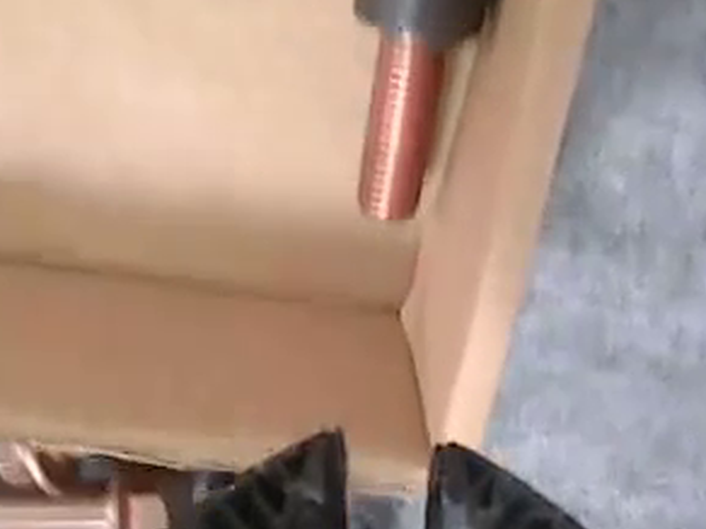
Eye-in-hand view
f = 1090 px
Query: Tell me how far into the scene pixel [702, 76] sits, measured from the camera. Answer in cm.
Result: 16.3 cm, roughly.
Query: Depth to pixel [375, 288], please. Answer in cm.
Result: That's 18.2 cm.
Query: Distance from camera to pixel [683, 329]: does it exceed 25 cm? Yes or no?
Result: no
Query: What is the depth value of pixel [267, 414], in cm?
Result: Somewhere near 15.7 cm.
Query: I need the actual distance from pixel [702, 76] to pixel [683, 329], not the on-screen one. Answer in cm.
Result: About 4.4 cm, straight-line.
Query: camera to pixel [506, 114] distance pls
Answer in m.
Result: That's 0.139 m.
